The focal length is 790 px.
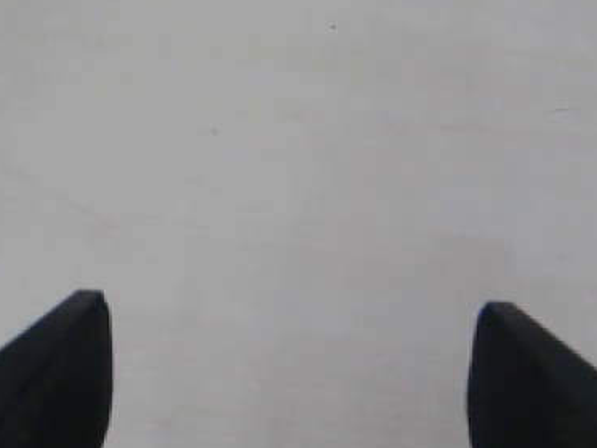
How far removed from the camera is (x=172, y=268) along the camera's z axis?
1.173 feet

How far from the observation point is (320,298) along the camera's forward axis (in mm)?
367

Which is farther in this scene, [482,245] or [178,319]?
[482,245]

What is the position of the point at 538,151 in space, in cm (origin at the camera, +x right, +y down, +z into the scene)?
(12.8, -3.9, 42.4)

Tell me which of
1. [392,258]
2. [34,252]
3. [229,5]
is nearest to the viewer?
[34,252]

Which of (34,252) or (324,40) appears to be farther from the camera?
(324,40)

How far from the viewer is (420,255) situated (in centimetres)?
38.6

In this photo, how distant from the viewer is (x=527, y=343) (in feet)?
0.347

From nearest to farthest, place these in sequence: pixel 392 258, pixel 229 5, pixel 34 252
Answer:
pixel 34 252, pixel 392 258, pixel 229 5

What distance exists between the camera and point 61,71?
38.4 cm

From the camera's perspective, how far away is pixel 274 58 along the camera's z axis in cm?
41.3

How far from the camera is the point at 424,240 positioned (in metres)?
0.389

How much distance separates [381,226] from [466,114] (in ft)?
0.282

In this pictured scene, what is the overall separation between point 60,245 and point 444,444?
7.43 inches

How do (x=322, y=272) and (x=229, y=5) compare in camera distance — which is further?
(x=229, y=5)

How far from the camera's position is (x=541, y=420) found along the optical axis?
0.096 meters

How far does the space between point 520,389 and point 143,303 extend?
266mm

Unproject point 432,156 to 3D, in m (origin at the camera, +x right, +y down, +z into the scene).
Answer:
(0.069, -0.035, 0.409)

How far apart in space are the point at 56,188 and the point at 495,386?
28.9 centimetres

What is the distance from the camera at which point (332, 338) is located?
361 millimetres

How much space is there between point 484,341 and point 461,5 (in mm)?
373

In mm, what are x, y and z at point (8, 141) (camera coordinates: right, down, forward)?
(-136, -39, 365)

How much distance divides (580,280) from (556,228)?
0.028 m
